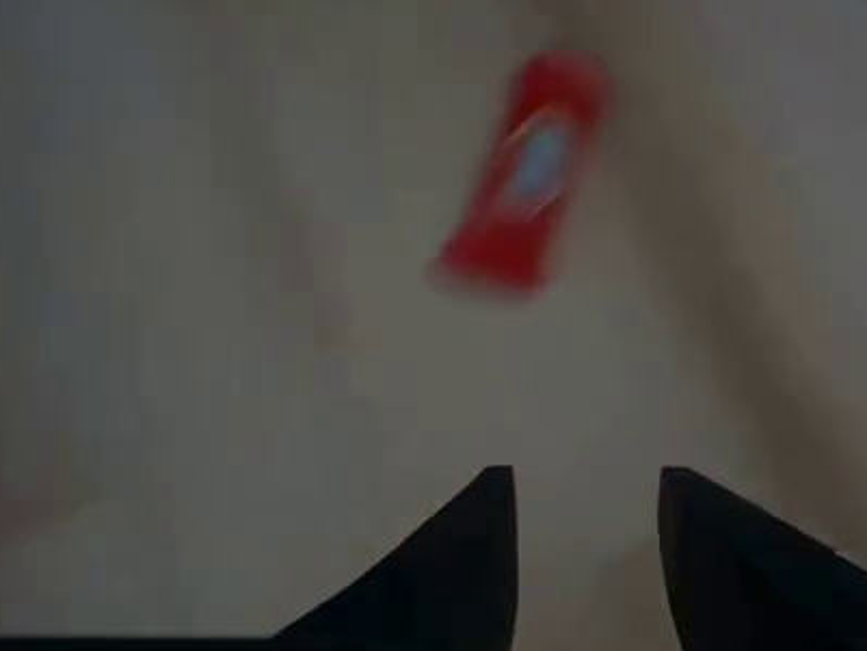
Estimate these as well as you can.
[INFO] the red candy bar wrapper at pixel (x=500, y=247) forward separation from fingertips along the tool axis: 6.1 inches
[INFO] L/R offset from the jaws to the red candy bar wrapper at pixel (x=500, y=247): left by 0.8 inches
